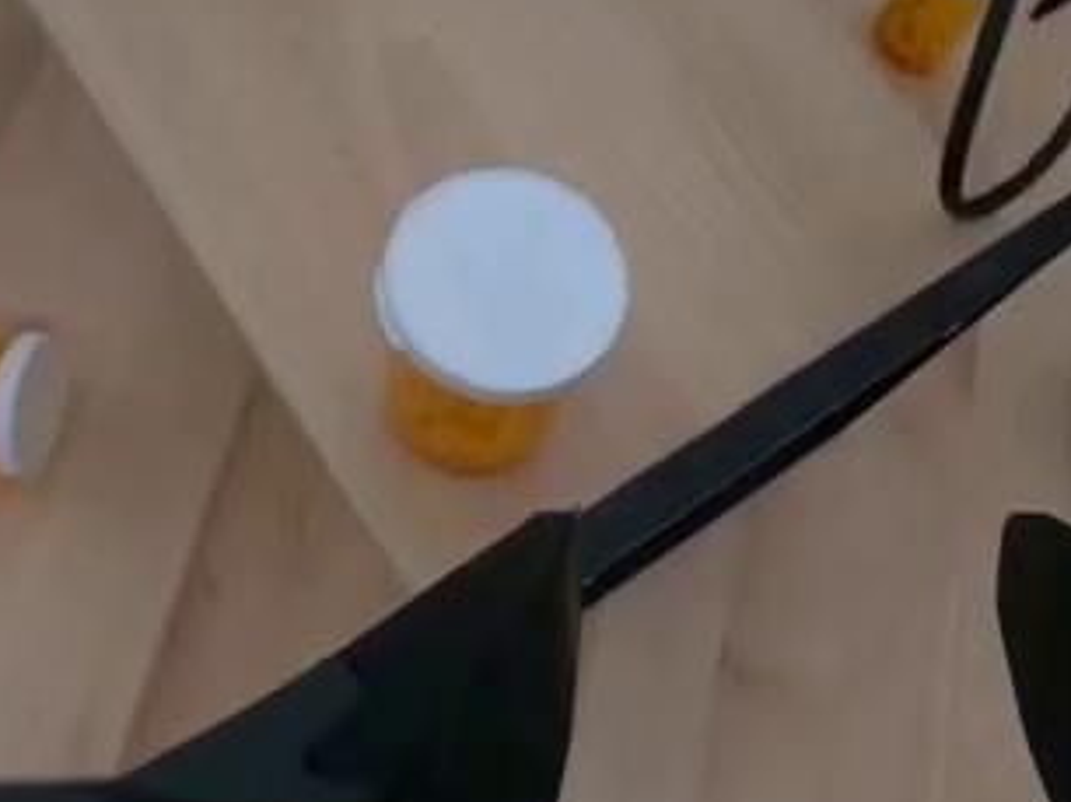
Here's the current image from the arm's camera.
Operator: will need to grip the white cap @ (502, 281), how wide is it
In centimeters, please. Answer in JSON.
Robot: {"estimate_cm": 4.4}
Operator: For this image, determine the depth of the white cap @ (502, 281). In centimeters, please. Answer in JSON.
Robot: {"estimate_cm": 20.8}
